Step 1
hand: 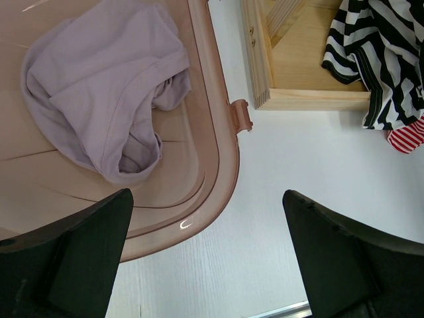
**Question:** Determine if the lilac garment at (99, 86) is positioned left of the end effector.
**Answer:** Yes.

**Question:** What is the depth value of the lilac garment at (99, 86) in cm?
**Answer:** 30.1

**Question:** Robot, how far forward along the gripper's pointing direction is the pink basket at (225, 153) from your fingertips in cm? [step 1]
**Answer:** 12.0

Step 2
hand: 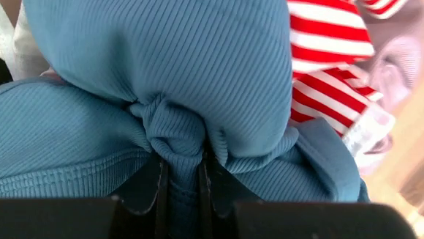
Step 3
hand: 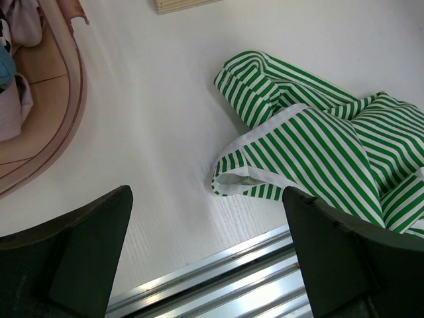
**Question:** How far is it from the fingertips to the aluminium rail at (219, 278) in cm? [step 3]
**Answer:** 20.1

